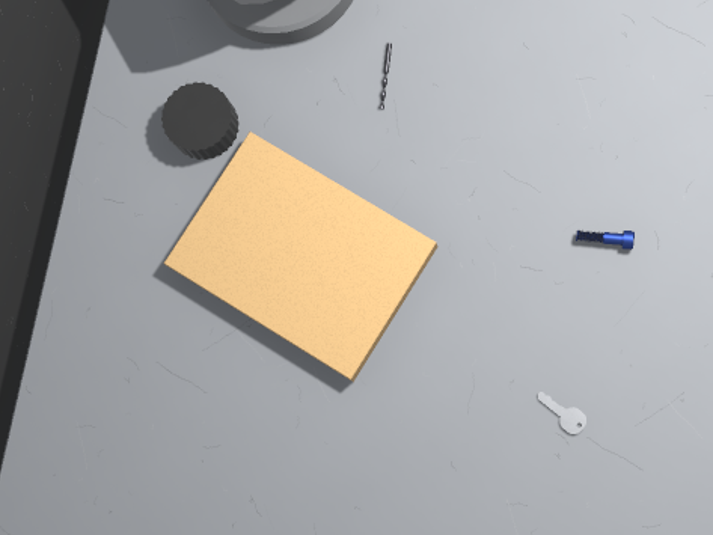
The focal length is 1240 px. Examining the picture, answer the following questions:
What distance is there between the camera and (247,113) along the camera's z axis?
3.528 feet

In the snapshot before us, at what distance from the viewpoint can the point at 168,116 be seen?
3.453 feet

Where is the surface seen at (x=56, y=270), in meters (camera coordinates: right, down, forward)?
(-0.255, 0.003, 1.071)

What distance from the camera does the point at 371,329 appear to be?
1.008 metres

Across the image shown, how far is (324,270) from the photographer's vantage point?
1.021 metres

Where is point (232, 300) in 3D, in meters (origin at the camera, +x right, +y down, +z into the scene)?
(-0.101, 0.027, 1.026)

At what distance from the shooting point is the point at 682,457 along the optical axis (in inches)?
38.59

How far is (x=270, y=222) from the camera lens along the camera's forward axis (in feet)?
3.392

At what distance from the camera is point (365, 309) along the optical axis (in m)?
1.011

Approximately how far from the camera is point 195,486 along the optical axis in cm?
102.4

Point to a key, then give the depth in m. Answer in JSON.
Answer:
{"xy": [566, 415], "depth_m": 0.994}
